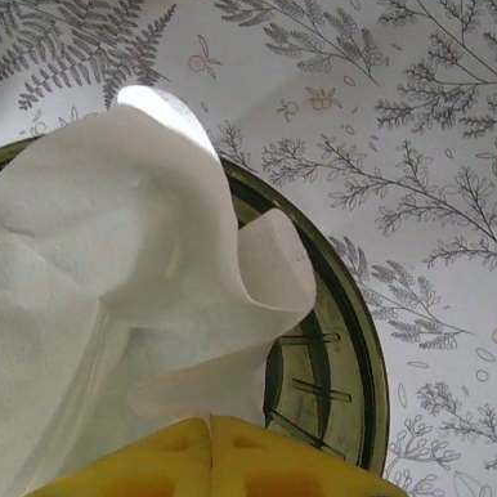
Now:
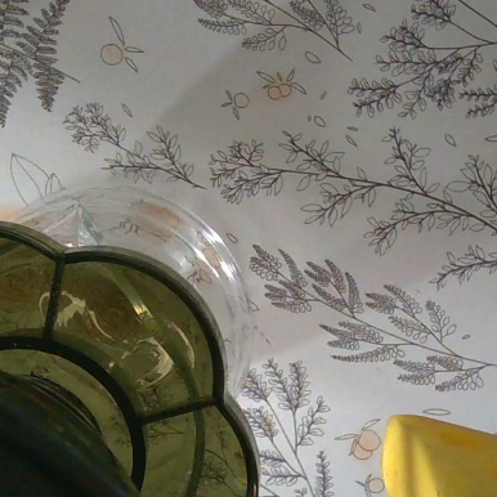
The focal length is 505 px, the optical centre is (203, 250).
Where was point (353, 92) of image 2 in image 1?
[377, 109]
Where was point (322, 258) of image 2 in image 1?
[341, 234]
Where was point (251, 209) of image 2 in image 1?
[291, 191]
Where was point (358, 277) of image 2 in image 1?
[367, 252]
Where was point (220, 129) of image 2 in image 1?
[273, 128]
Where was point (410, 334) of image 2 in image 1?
[403, 300]
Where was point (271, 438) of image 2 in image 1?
hidden
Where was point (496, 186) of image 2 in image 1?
[481, 192]
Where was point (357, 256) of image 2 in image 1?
[368, 236]
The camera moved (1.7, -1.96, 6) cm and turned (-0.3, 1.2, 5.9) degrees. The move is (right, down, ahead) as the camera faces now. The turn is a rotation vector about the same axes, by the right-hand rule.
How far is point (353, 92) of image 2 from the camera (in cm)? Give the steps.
In image 1: (377, 109)
Lens distortion: small
Without the rotation = (377, 109) rotated by (0.3, -1.2, -5.9) degrees = (350, 91)
Shift in x = 350 - 353 = -3 px, too small to triangulate
Depth ≈ 18.9 cm
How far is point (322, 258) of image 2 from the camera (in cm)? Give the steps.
In image 1: (341, 234)
Lens distortion: small
Without the rotation = (341, 234) rotated by (0.3, -1.2, -5.9) degrees = (327, 218)
Shift in y = 218 - 258 = -40 px
Pixels from centre = 218 - 250 = -32 px
Depth = (focal length * move down - pixels from centre * move ahead) / shift = (505 * (-1.96) - (-32) * 6) / (-40) = (-989.8 - (-192)) / (-40) = -797.8 / (-40) = 19.9 cm
